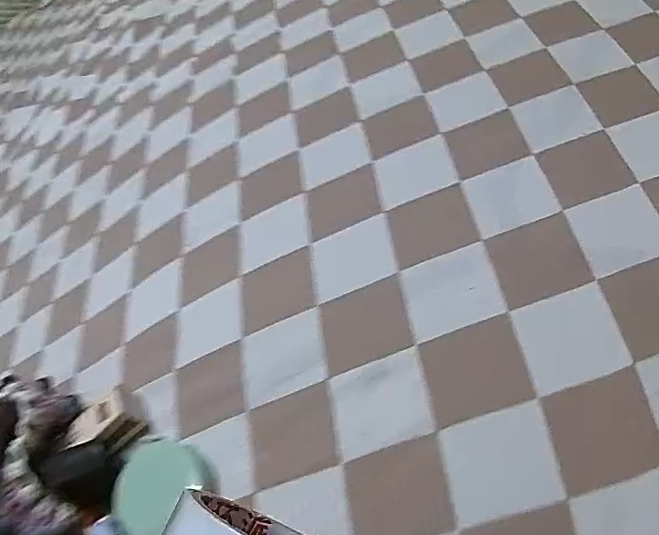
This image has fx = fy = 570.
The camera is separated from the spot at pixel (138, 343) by 29.6 cm.
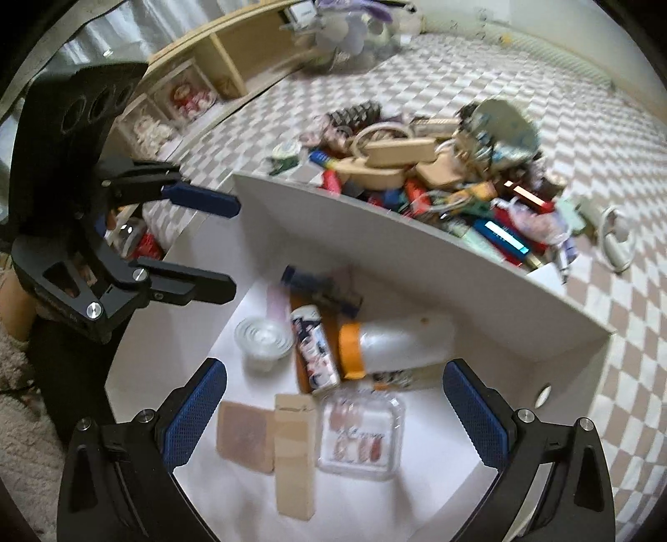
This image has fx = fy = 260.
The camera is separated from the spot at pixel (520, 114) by 17.7 cm.
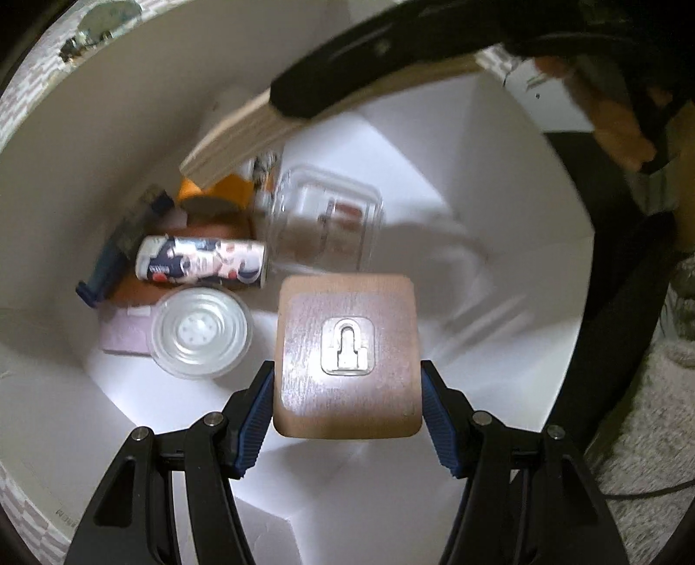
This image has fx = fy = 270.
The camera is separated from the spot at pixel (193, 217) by 14.3 cm.
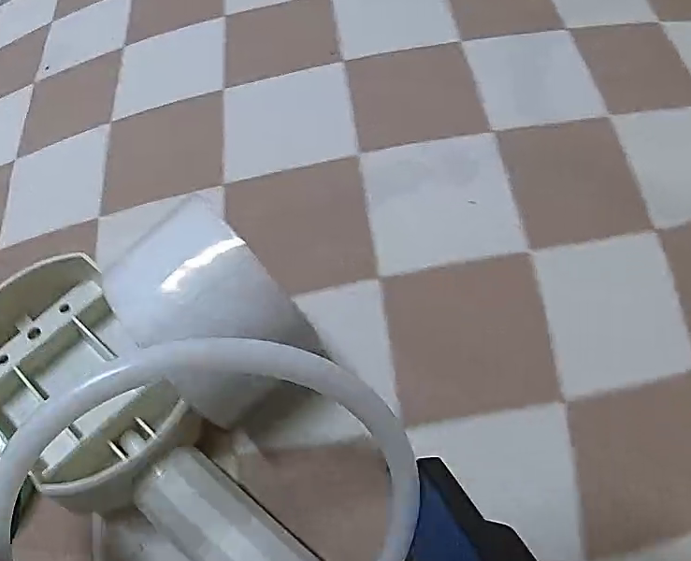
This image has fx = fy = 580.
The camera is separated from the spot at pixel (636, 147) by 15.3 cm.
